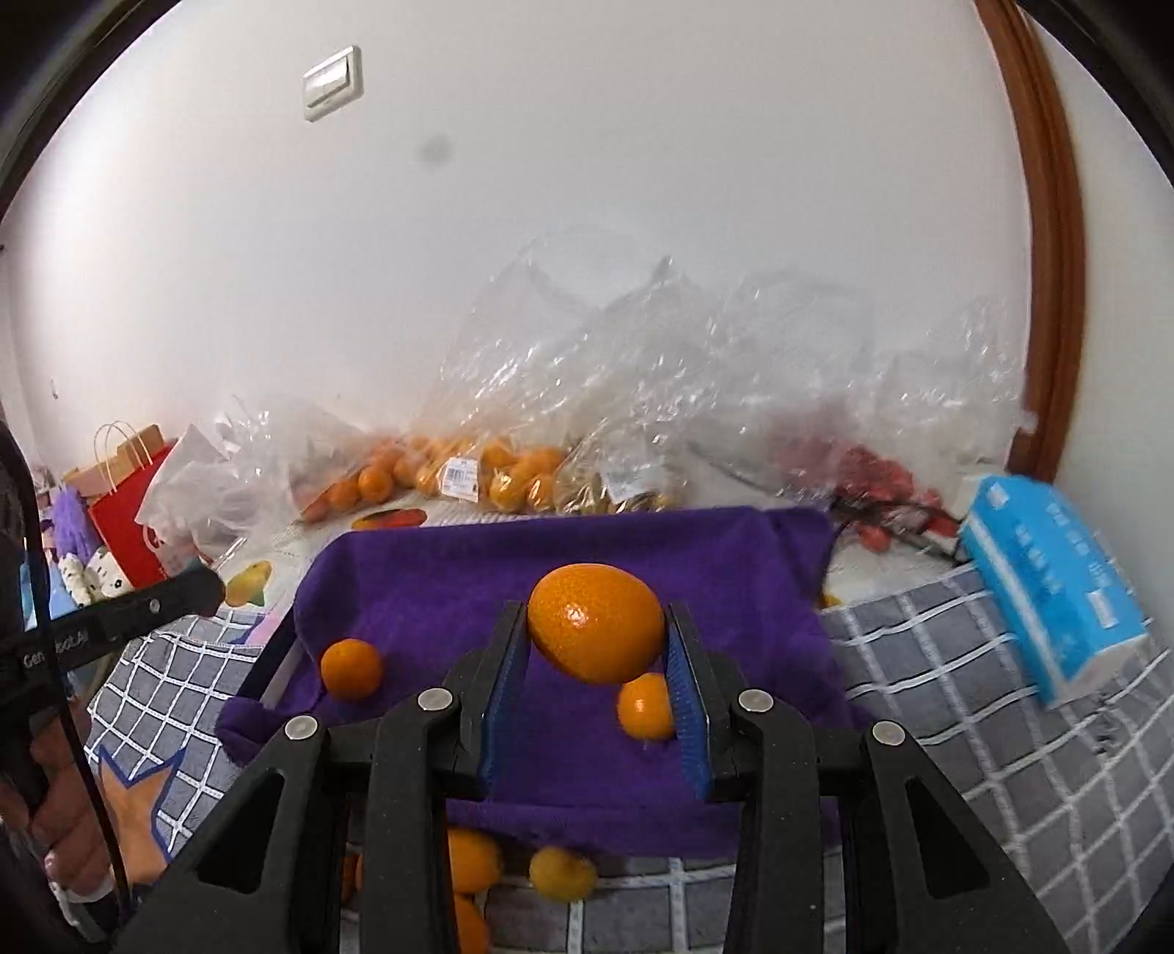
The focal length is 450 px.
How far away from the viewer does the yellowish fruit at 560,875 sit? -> 13.0 cm
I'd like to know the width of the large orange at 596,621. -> 3.3 cm
